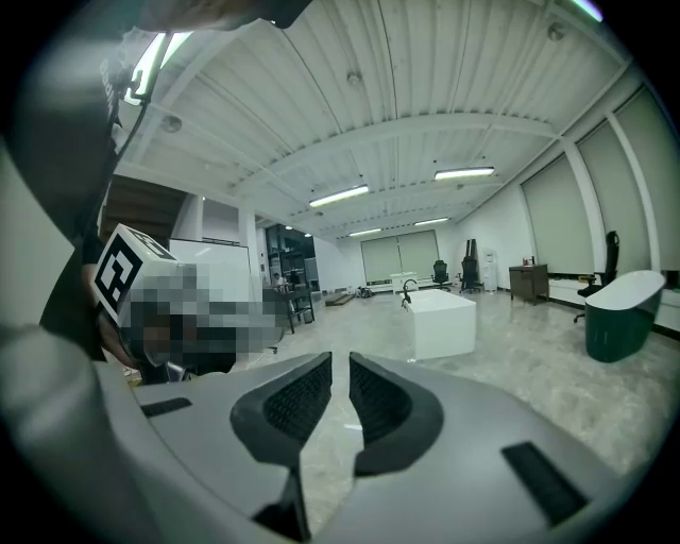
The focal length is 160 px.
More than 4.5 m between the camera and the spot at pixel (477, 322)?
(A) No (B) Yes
A
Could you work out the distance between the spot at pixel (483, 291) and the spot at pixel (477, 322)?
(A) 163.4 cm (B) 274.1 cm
B
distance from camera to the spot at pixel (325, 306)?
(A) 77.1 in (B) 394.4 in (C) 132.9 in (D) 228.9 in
D
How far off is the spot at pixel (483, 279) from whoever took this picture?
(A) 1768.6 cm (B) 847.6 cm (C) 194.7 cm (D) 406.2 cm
D
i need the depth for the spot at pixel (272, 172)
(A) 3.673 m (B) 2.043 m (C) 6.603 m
B
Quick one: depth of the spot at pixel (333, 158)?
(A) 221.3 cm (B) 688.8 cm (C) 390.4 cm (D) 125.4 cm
A
